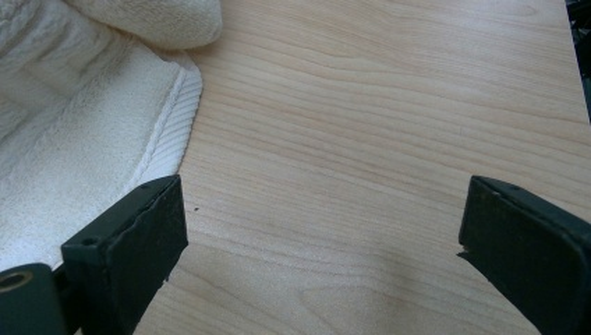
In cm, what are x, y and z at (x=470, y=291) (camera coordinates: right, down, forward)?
(6.5, 4.5, 11.1)

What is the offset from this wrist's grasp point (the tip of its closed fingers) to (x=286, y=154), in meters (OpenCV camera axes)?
(-0.013, -0.015, 0.023)

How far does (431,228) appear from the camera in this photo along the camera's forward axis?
0.122 meters

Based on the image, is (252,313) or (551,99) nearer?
(252,313)

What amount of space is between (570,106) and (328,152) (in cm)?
13.5

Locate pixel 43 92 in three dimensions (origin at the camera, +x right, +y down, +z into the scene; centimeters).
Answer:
(-11.4, -3.4, 13.6)

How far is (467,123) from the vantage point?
15.0cm

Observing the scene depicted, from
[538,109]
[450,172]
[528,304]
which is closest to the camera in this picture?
[528,304]

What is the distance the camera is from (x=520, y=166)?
0.139m

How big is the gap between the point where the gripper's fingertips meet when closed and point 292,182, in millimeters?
20

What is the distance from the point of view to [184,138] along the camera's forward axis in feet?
0.449

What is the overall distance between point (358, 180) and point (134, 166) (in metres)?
0.096

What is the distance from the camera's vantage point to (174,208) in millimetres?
77

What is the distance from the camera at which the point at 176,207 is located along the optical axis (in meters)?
0.078

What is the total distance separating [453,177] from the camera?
0.134m

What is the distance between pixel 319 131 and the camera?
14.3 centimetres

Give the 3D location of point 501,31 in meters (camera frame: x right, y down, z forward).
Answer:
(0.129, -0.085, 0.187)

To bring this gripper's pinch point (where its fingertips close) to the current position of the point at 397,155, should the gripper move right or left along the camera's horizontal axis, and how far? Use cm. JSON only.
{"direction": "right", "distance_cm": 3.8}

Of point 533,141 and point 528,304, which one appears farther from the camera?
point 533,141

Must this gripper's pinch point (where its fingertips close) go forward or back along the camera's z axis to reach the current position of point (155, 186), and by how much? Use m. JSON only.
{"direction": "back", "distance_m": 0.036}

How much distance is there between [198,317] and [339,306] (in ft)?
0.159

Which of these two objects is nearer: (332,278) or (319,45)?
(332,278)

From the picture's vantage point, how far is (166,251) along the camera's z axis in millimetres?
75

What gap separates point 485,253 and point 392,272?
4.3cm

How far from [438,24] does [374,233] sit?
14.6cm

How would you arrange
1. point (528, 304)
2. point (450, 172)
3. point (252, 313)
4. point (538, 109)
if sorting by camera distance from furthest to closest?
point (538, 109), point (450, 172), point (252, 313), point (528, 304)

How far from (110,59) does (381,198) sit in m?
0.151
